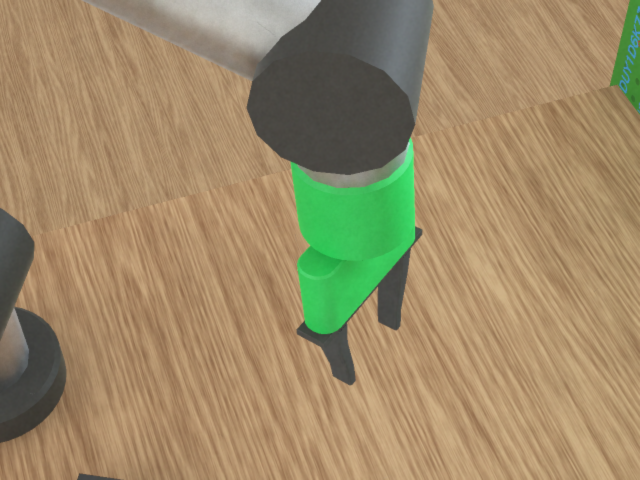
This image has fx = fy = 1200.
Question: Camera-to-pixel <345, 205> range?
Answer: 699 millimeters

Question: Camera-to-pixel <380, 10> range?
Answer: 626 millimeters

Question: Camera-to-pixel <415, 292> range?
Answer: 1045 millimeters

